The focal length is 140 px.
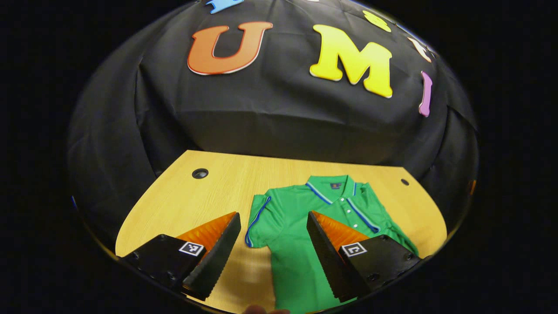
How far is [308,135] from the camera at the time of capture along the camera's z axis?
0.455 m

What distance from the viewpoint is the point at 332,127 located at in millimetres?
438

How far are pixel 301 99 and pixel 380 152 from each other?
43.8 cm

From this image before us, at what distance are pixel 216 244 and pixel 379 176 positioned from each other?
587 millimetres

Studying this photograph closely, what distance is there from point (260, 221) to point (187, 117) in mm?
450

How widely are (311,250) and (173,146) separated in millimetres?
616

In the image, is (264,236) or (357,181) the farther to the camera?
(357,181)

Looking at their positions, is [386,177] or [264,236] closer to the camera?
[264,236]

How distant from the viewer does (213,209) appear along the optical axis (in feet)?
0.889

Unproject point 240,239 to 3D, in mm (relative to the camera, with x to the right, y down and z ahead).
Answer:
(-71, 176, 218)

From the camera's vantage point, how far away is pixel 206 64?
30.8 centimetres

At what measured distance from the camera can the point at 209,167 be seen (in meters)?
0.406

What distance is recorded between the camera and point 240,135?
0.452 m

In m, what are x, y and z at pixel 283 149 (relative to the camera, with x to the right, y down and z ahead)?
(0.019, -0.036, 0.486)

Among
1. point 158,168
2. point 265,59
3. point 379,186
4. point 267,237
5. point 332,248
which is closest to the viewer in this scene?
point 332,248

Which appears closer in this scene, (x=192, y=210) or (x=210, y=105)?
(x=192, y=210)

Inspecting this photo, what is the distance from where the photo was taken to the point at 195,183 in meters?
0.335

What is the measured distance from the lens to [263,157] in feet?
1.638

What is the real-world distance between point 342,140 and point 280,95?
282mm

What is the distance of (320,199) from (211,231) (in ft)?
0.995

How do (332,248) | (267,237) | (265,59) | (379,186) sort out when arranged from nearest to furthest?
(332,248) < (267,237) < (265,59) < (379,186)

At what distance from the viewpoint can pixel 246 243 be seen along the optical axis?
0.674 feet

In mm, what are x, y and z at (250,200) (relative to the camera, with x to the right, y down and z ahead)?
(-67, 115, 313)
